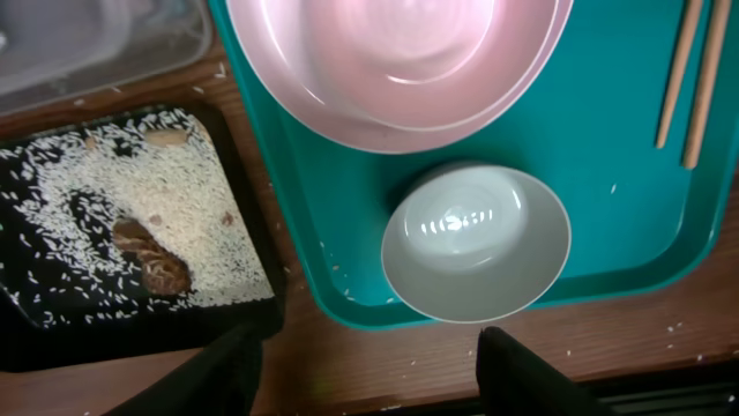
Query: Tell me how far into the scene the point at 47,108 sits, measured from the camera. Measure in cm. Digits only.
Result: 25
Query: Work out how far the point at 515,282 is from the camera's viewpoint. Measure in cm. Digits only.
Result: 27
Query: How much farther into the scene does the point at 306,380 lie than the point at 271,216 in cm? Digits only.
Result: 9
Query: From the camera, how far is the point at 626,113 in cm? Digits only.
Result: 24
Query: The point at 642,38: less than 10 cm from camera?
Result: nope
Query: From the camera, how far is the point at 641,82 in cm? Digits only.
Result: 24
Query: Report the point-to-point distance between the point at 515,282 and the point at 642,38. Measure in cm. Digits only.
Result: 17
